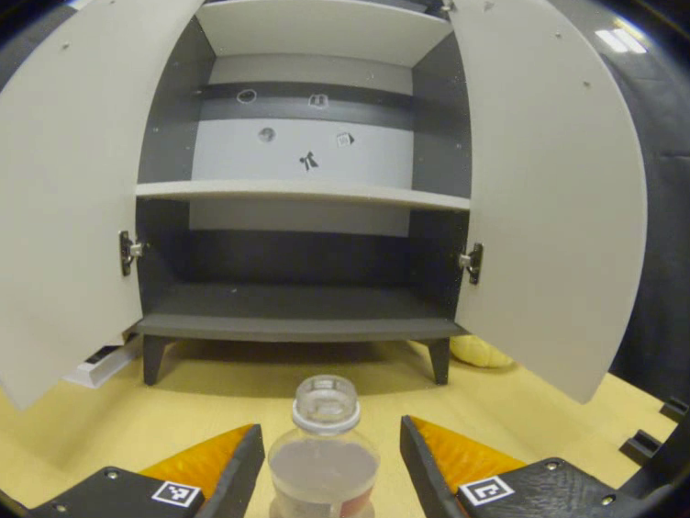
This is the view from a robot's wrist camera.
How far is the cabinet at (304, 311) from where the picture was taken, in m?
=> 0.435
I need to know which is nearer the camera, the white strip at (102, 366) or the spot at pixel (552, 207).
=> spot at pixel (552, 207)
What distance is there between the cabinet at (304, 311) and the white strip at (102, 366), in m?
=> 0.389
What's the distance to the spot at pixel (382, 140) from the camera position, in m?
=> 0.646
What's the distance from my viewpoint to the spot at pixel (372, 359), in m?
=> 0.542
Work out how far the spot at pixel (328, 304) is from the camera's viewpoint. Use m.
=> 0.475
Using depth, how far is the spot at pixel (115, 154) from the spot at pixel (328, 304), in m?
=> 0.406
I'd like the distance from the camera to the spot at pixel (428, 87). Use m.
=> 0.531
